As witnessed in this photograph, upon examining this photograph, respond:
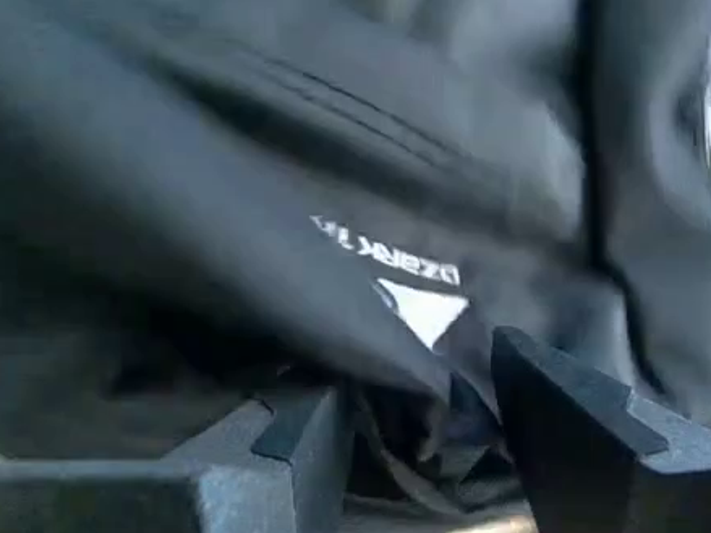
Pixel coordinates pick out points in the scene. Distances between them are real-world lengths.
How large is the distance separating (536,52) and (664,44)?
1.72 inches

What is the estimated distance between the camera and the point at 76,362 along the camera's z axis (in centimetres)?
12.2

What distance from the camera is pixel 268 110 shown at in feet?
0.452

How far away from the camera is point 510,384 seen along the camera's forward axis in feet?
0.306

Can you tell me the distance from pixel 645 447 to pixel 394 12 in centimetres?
15.2

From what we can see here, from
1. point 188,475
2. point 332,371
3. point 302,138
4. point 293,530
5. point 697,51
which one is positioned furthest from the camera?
point 697,51

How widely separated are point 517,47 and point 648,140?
5.7 centimetres

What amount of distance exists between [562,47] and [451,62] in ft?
0.173

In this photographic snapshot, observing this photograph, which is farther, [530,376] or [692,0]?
[692,0]

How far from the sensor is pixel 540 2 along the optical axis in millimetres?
188

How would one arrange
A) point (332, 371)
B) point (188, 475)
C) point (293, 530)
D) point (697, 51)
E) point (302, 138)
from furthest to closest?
point (697, 51) → point (302, 138) → point (332, 371) → point (293, 530) → point (188, 475)

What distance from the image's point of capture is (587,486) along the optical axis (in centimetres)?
6.7

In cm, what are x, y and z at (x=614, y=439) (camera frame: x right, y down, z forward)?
(3.1, 2.1, 6.1)

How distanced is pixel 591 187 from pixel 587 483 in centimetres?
15.1

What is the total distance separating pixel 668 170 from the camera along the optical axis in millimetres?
181

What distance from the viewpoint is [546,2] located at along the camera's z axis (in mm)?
189

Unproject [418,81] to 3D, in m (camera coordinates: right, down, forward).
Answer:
(0.020, -0.058, 0.164)

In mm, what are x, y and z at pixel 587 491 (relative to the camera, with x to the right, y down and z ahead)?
(30, 30, 67)

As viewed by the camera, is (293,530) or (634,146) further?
(634,146)

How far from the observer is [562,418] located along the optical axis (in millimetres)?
73

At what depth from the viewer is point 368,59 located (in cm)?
15.7

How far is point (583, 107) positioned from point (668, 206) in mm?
49

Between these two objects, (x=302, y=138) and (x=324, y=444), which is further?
(x=302, y=138)
